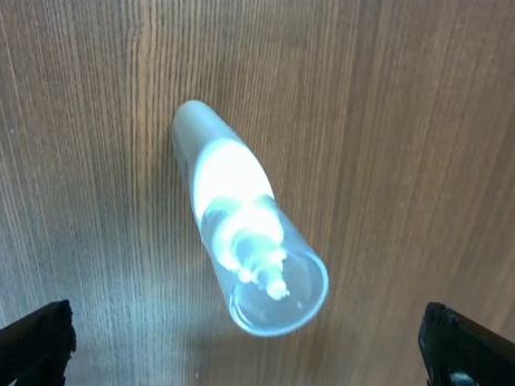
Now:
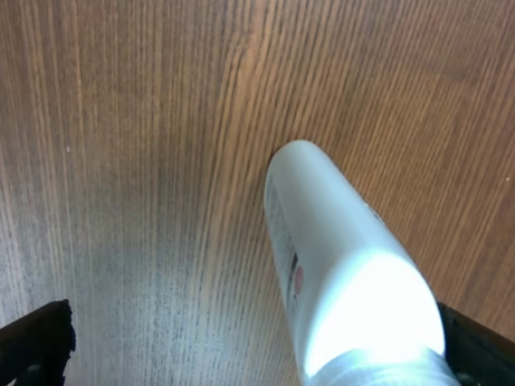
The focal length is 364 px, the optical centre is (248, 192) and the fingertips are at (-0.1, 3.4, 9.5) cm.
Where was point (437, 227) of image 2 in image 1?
[304, 154]
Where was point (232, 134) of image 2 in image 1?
[142, 103]
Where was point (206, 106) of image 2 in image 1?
[118, 84]
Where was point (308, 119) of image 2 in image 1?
[196, 85]
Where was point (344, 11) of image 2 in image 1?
[206, 9]
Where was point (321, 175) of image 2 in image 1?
[197, 113]
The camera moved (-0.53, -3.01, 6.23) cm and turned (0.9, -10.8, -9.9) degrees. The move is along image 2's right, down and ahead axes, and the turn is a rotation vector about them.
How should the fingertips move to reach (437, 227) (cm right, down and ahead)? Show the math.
Match in image 1: (304, 154)
Lens distortion: small
Without the rotation = (304, 154) rotated by (-0.9, 10.8, 9.9) degrees = (382, 175)
Parallax in x = 382 - 437 = -55 px
Pixels from centre = 382 - 248 = 134 px
Depth = (focal length * move right - pixels from centre * move ahead) / parallax = (364 * (-0.53) - 134 * 6.23) / (-55) = (-192.92 - 834.82) / (-55) = -1027.74 / (-55) = 18.7 cm
Right of the camera = (x - centre x) * depth / focal length = (437 - 248) * 18.7 / 364 = 9.7 cm
Down from the camera = (y - centre y) * depth / focal length = (227 - 192) * 18.7 / 364 = 1.8 cm
From the fingertips = (right, down, depth) - fingertips = (9.7, 1.8, 18.7) - (-0.1, 3.4, 9.5) = (9.8, -1.6, 9.2) cm
Would closing now pinch that exact spot? no
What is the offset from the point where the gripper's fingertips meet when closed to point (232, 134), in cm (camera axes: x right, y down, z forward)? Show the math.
Match in image 1: (142, 103)
Lens distortion: small
Without the rotation = (142, 103) rotated by (-0.9, 10.8, 9.9) degrees = (229, 101)
Parallax in y = 101 - 134 = -33 px
Pixels from centre = 101 - 192 = -91 px
Depth = (focal length * move down - pixels from centre * move ahead) / parallax = (364 * (-3.01) - (-91) * 6.23) / (-33) = (-1095.64 - (-566.93)) / (-33) = -528.71 / (-33) = 16.0 cm
Right of the camera = (x - centre x) * depth / focal length = (232 - 248) * 16.0 / 364 = -0.7 cm
Down from the camera = (y - centre y) * depth / focal length = (134 - 192) * 16.0 / 364 = -2.5 cm
From the fingertips = (right, down, depth) - fingertips = (-0.7, -2.5, 16.0) - (-0.1, 3.4, 9.5) = (-0.6, -5.9, 6.5) cm
Would closing now pinch that exact spot? no
